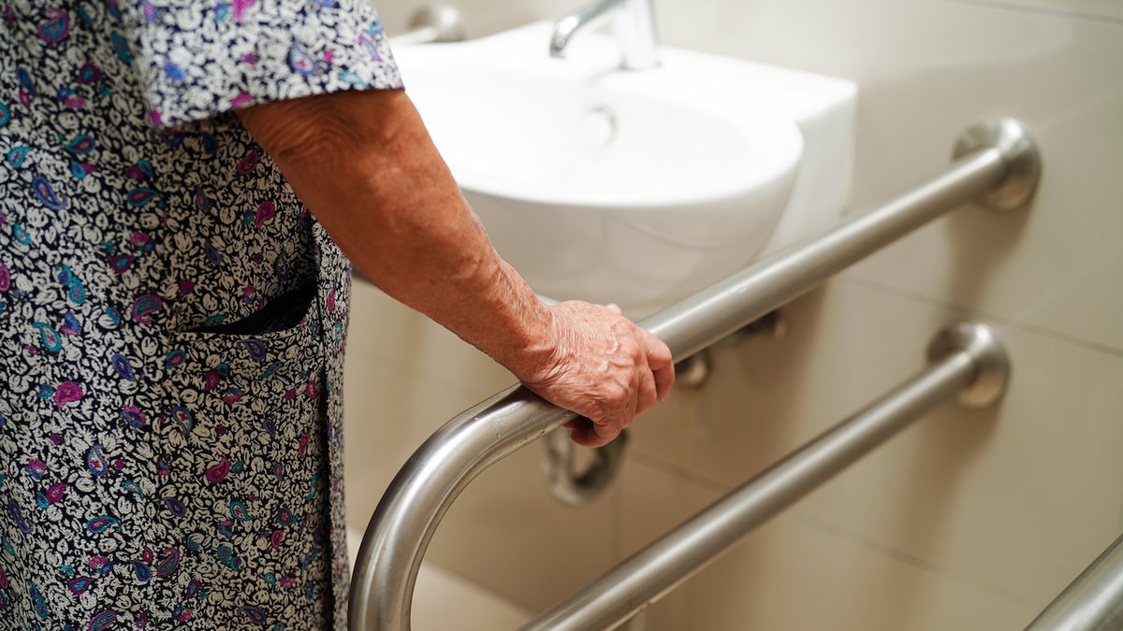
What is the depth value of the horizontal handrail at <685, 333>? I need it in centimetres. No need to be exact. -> The depth is 120 cm.
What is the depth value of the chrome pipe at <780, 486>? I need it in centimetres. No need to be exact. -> The depth is 142 cm.
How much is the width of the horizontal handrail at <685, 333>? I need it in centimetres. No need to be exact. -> Just about 3 cm.
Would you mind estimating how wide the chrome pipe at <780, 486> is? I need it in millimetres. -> That'd be about 33 mm.
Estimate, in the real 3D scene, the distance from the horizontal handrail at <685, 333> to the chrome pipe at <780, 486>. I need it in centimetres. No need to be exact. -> approx 27 cm
